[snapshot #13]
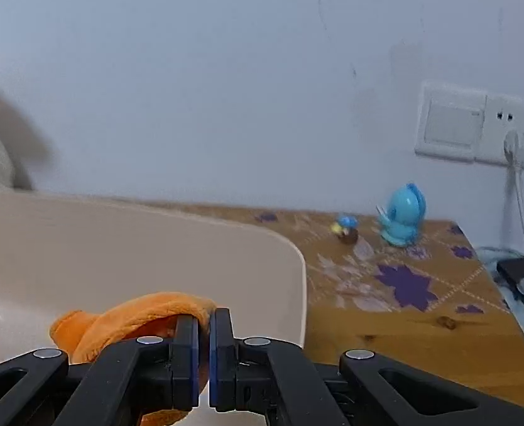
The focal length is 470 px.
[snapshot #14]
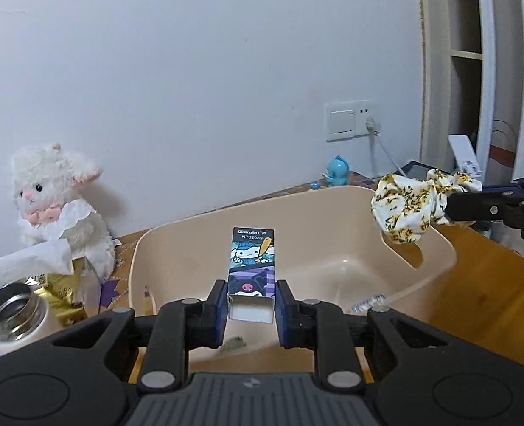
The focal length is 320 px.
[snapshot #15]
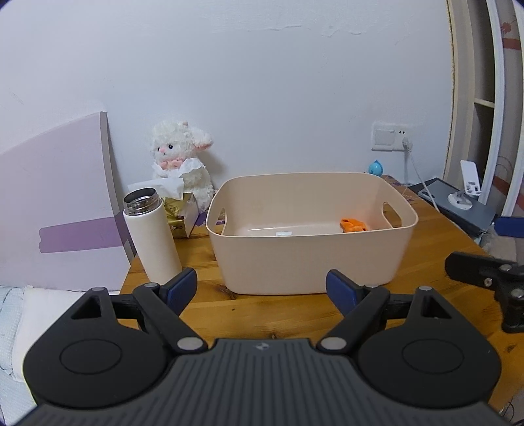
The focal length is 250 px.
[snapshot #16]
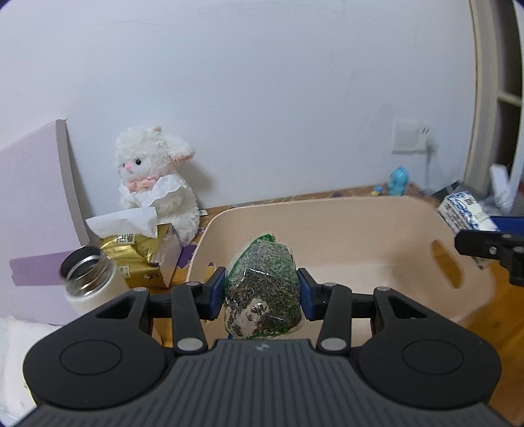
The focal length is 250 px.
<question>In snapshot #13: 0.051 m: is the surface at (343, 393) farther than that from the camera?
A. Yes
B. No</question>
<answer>A</answer>
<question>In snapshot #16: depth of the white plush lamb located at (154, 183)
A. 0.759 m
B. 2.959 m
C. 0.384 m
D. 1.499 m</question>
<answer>C</answer>
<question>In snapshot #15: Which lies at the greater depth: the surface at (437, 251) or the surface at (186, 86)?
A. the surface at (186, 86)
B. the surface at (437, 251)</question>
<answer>A</answer>
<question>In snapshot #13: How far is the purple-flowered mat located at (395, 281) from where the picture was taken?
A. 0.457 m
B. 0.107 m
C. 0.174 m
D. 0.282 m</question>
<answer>A</answer>
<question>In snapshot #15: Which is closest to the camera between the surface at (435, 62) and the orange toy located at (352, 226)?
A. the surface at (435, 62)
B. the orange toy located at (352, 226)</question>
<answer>B</answer>
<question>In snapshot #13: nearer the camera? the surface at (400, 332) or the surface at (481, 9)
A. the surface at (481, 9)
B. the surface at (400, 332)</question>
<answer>B</answer>
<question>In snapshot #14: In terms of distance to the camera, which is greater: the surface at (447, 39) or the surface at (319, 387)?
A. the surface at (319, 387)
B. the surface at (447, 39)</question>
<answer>B</answer>
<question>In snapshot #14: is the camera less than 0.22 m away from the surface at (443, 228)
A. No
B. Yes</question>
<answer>A</answer>
